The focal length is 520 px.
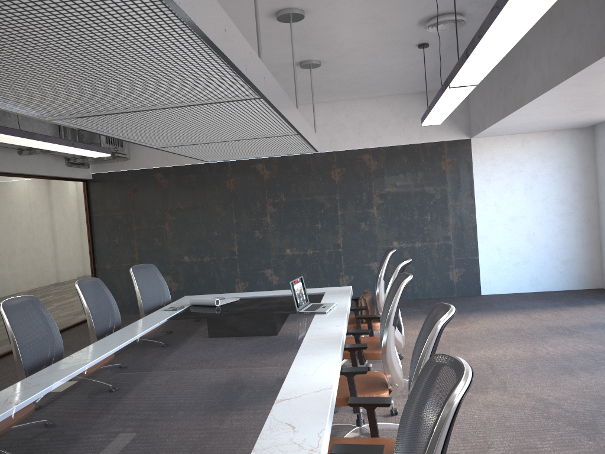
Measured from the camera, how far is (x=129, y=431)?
225 centimetres

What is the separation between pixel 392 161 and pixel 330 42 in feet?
11.2

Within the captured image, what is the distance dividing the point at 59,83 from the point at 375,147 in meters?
6.64

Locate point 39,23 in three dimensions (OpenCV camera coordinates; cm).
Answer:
(-86, -66, 171)

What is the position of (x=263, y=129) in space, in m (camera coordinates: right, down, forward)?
(-0.32, -0.80, 4.33)

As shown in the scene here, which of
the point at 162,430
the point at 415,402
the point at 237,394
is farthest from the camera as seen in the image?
the point at 237,394

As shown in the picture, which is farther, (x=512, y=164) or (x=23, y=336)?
(x=512, y=164)

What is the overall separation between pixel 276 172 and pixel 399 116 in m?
2.23

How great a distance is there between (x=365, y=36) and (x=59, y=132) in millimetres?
4047

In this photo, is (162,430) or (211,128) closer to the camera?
(162,430)

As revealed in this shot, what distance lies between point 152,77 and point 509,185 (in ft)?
23.5

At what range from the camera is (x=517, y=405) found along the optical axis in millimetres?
4027

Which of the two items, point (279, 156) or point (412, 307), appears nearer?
point (412, 307)

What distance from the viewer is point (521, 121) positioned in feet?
22.4

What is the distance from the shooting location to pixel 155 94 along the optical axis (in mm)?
2814

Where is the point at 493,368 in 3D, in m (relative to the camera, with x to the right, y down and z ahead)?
(1.80, 1.33, 4.92)

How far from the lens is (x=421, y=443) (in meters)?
1.39

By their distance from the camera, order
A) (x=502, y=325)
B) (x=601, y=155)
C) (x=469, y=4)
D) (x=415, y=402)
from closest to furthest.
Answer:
(x=415, y=402) < (x=469, y=4) < (x=502, y=325) < (x=601, y=155)

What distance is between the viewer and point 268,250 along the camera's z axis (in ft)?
29.3

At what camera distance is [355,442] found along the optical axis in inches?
103

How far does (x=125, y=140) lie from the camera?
4179mm

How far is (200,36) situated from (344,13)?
314cm

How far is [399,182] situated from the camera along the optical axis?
8604 millimetres
